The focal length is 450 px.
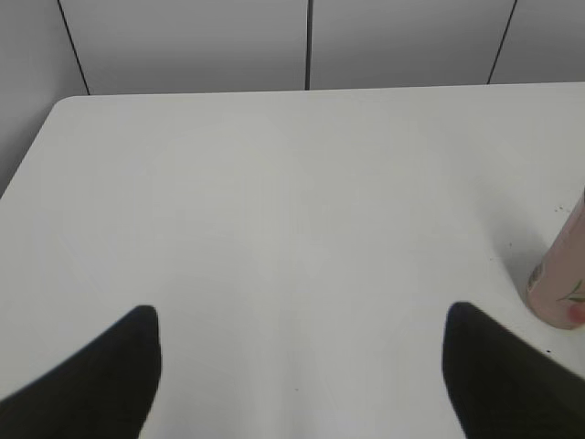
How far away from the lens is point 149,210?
1.350 ft

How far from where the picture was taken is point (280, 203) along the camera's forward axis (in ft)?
1.376

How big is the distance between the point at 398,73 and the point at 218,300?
0.454 meters

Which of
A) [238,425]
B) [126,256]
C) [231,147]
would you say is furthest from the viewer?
[231,147]

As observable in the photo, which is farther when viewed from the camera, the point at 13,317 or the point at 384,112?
the point at 384,112

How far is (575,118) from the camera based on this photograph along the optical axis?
52.9 cm

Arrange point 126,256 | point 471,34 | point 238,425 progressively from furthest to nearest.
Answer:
point 471,34, point 126,256, point 238,425

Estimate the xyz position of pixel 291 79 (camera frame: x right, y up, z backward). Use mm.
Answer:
(-2, 178, -638)

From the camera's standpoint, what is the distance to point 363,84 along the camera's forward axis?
657 mm

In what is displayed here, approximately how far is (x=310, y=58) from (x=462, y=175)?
280mm

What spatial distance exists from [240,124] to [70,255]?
233 millimetres

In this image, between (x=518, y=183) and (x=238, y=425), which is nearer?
(x=238, y=425)

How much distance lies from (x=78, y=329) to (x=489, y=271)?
1.030 feet

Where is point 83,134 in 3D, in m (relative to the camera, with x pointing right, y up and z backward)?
(-0.230, 0.077, -0.499)

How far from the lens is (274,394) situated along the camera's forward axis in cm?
28.7

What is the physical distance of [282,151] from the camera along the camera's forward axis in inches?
18.88

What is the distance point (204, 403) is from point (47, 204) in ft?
0.818

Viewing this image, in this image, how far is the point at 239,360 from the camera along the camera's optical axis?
30.4 centimetres

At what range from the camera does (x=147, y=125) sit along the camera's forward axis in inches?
20.29

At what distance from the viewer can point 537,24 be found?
0.621 meters

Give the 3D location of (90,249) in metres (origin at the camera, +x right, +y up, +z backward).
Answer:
(-0.168, -0.037, -0.377)

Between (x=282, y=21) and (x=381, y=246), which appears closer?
(x=381, y=246)

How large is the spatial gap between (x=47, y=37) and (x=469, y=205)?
0.509 meters
